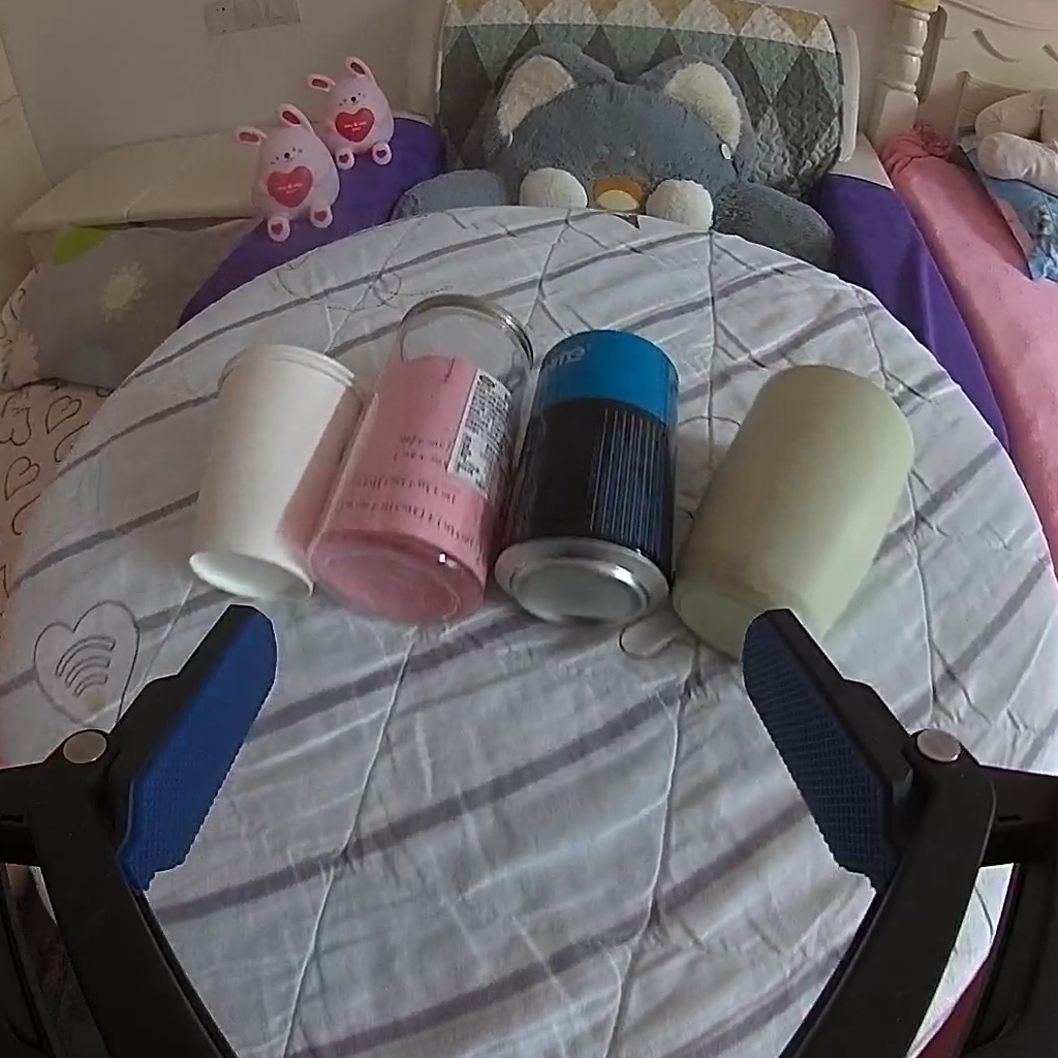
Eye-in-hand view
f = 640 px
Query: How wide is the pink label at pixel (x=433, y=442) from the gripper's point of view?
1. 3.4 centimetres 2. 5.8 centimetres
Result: 2.
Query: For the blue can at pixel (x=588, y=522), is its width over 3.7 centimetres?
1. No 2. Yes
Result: 2.
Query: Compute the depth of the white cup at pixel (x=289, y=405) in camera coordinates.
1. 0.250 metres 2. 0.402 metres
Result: 1.
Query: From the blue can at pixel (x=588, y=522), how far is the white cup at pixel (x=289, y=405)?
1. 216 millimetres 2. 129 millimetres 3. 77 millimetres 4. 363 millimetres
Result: 2.
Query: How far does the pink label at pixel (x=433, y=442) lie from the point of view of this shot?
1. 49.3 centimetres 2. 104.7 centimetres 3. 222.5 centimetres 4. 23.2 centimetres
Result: 4.
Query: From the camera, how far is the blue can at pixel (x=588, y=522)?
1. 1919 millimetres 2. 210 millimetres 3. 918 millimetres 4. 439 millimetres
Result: 2.
